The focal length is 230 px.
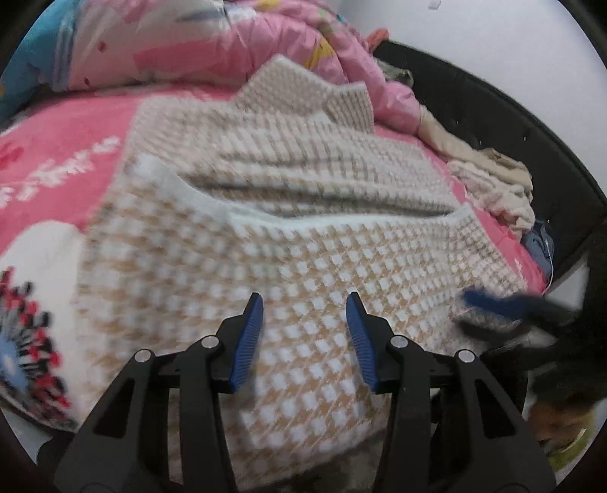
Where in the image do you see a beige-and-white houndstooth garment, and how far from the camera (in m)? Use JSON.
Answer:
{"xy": [303, 243], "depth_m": 0.149}

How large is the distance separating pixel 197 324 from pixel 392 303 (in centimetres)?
12.1

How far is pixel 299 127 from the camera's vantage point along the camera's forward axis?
0.24m

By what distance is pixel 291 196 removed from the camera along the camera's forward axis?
0.567 ft

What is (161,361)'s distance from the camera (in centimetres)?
6.7

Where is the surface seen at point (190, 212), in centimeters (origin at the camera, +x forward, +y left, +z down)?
(13.0, 7.0, -1.8)

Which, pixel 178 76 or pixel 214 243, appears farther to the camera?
pixel 178 76

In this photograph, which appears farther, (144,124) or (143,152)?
(144,124)

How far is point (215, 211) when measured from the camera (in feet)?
0.46

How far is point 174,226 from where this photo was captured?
0.391 ft

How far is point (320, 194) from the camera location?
0.585ft

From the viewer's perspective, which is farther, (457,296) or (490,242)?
(490,242)

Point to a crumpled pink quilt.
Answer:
(227, 46)

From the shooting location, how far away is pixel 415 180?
29.7 cm

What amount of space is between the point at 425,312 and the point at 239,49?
0.51 m

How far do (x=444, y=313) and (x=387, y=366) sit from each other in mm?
128

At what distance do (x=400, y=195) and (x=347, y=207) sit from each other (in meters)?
0.06

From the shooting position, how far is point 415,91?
94.0 centimetres

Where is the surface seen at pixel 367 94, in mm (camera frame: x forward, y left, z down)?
(339, -110, -258)
